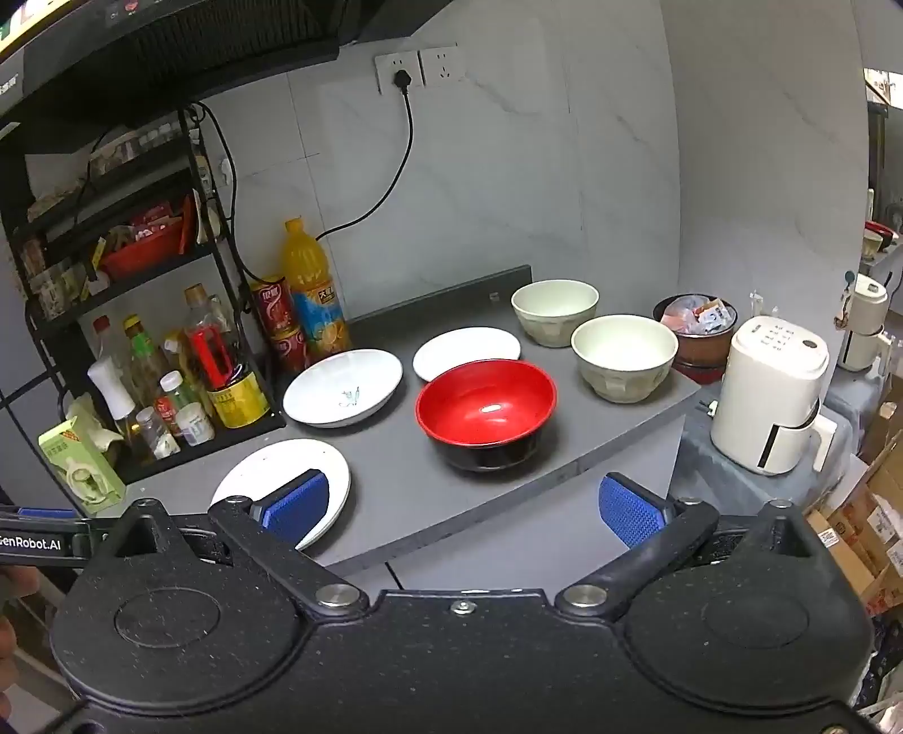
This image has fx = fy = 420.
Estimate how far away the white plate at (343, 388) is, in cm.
66.4
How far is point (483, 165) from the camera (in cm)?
77.6
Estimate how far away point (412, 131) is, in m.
0.689
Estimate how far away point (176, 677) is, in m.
0.032
